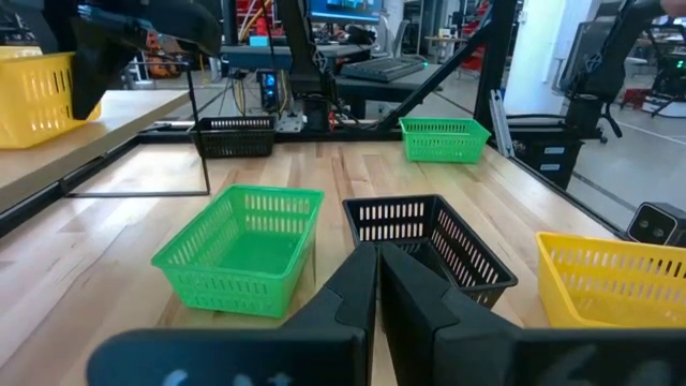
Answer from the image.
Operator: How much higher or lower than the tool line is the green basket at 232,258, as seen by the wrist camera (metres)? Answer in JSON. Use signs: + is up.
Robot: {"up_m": -0.163}
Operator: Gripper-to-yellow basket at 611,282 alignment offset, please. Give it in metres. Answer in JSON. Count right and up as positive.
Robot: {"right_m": 0.250, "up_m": -0.139}
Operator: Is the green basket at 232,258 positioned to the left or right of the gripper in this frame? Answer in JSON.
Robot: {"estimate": "left"}
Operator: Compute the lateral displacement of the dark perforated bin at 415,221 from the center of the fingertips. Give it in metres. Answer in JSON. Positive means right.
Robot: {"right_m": 0.078}
